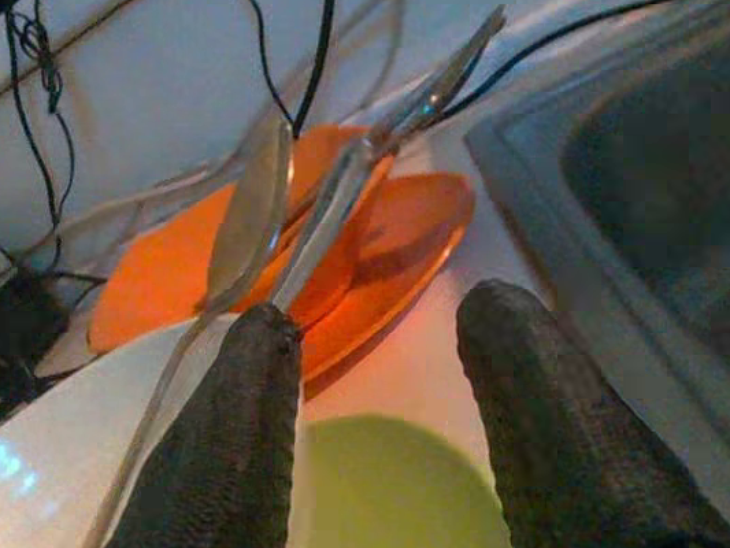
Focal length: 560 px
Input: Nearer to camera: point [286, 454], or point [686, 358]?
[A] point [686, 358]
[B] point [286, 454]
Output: B
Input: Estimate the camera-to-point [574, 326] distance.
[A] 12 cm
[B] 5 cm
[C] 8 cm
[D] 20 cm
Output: D
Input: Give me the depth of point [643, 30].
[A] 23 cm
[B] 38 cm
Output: B
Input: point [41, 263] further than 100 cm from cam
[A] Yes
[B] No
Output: B
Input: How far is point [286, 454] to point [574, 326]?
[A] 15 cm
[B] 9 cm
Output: A
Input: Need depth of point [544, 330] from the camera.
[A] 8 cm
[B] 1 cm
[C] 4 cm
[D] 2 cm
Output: A
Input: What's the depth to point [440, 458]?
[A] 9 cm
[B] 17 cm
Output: B
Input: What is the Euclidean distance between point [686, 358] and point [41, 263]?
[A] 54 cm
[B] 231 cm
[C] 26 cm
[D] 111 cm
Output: A
